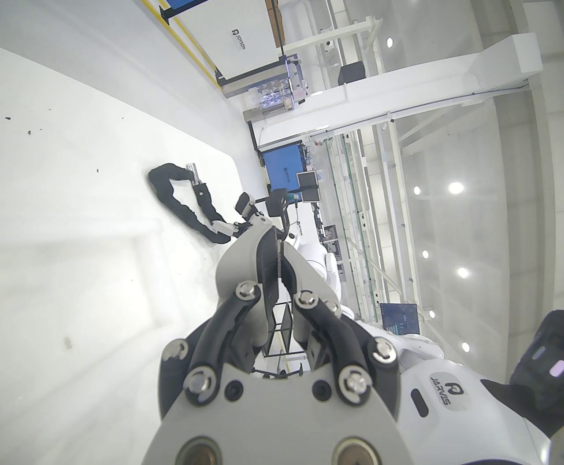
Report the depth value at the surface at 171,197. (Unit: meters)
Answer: 0.366 meters
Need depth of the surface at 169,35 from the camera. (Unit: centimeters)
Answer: 200.1 centimeters
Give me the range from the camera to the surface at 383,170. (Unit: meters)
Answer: 4.876 meters
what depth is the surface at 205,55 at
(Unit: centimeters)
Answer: 278.6 centimeters
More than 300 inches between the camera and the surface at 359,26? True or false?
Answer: false
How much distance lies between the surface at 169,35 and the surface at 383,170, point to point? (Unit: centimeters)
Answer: 463.0 centimeters
